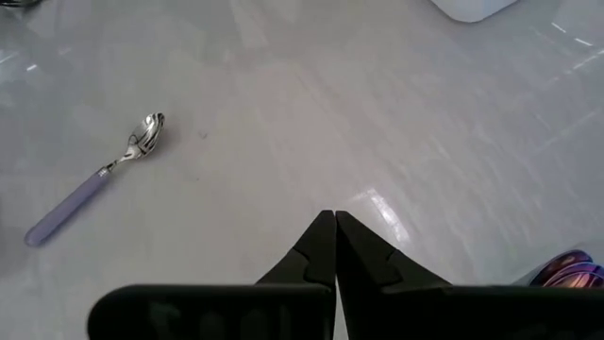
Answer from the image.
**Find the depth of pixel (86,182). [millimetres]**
I'd say 284 mm.

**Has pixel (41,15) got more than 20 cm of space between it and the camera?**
yes

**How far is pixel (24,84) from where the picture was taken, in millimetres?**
About 363 mm.

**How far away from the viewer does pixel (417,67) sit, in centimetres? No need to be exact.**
About 30 cm.

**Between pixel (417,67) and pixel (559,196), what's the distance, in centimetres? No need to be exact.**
Looks like 17 cm.

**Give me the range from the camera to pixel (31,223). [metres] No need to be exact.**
Roughly 0.29 m from the viewpoint.

